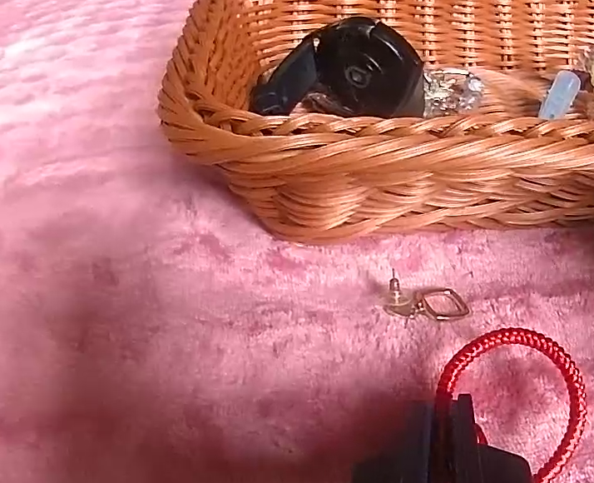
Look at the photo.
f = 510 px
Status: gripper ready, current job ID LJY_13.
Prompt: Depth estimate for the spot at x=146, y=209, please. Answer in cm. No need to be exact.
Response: 19

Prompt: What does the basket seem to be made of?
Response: It seems to be made of woven wicker or a similar material.

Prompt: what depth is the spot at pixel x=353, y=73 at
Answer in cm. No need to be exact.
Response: 20

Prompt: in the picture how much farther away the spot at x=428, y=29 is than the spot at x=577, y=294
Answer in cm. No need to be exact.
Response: 12

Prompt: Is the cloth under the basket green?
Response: No, it's pink.

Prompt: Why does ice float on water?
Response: Ice floats because it is less dense than liquid water.

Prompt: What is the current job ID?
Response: The current job ID is LJY_13.

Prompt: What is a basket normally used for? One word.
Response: Storage

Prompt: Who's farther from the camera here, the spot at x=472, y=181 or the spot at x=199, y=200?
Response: spot at x=199, y=200

